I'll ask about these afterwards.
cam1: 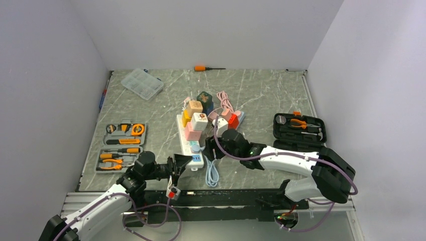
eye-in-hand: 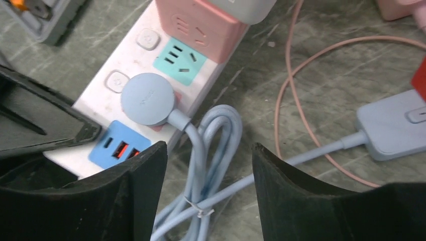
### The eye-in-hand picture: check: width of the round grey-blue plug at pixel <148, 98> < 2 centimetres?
Nope.

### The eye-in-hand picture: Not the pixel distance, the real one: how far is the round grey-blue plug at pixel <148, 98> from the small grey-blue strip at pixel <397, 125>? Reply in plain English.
Measured point to point, the round grey-blue plug at pixel <148, 98> and the small grey-blue strip at pixel <397, 125> are 18.6 centimetres apart.

